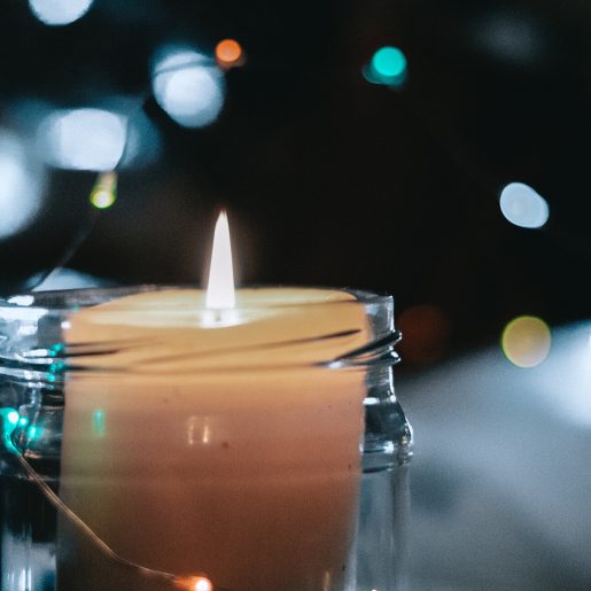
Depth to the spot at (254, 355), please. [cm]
37.1 cm.

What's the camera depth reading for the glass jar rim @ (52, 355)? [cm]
38.2 cm.

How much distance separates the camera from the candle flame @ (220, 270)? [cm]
41.5 cm.

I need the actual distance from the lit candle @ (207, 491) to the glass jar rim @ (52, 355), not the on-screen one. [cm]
4.7 cm.

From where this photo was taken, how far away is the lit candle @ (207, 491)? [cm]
37.1 cm.

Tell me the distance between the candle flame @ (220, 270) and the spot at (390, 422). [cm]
5.6 cm.

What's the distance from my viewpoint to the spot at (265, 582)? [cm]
37.4 cm.

